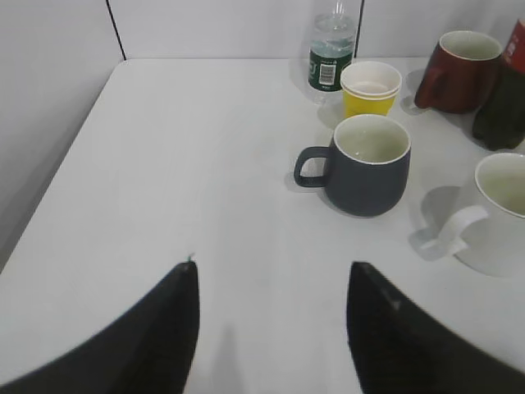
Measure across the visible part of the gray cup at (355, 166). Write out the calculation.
True size: about 10.8 cm
Endpoints: (333, 204), (386, 116)
Size in the image = sqrt((386 - 333)^2 + (204 - 116)^2) = 103 px
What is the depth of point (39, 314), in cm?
37.1
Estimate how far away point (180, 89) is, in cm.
62.1
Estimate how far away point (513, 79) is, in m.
0.446
